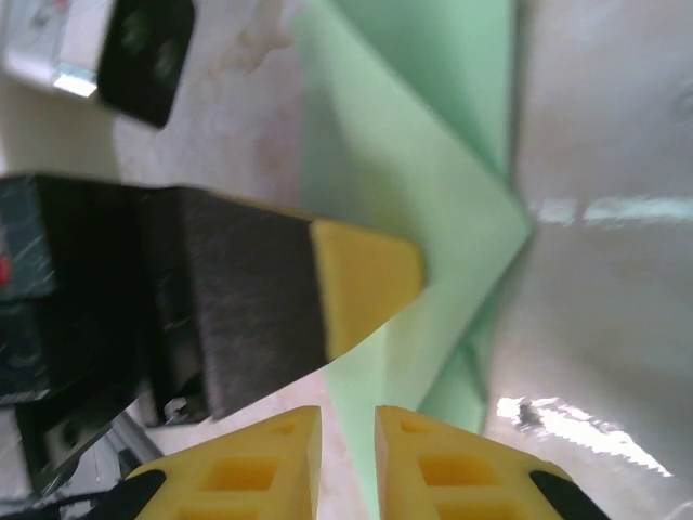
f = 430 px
At what distance from the camera does the point at [423, 127] appear? Report lengths in mm. Roughly is fine. Return JSON. -> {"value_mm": 124}
At what distance from the camera does the point at [469, 268] appear? Report lengths in mm. Roughly is fine. Return JSON. -> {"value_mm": 118}
the camera and the point at [596, 466] more than 200 mm apart? Return JSON. -> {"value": false}
What is the Euclidean distance between the point at [596, 466] and the point at [466, 478]? Report lengths in mm. Roughly is fine. Return JSON. -> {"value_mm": 47}
